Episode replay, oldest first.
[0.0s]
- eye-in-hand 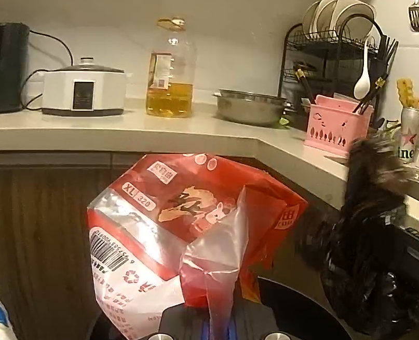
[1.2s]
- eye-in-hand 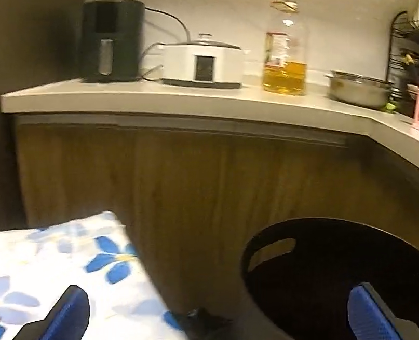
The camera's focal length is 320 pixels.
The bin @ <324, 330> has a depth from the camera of 15.2 inches.
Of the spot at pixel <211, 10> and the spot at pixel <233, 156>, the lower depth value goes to the spot at pixel <233, 156>.
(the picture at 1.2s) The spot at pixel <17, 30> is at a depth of 29.3 inches.
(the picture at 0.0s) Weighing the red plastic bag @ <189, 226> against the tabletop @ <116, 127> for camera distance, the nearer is the red plastic bag.
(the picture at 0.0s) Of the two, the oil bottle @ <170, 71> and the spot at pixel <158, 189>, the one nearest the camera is the spot at pixel <158, 189>.
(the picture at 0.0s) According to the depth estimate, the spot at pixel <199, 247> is 3.5 inches from the camera.
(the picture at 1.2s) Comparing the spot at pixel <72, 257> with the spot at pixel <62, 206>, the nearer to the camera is the spot at pixel <72, 257>.
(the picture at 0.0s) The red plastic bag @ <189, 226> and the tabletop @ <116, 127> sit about 24.5 inches from each other.
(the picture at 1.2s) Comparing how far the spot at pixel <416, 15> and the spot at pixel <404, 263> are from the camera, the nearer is the spot at pixel <404, 263>.
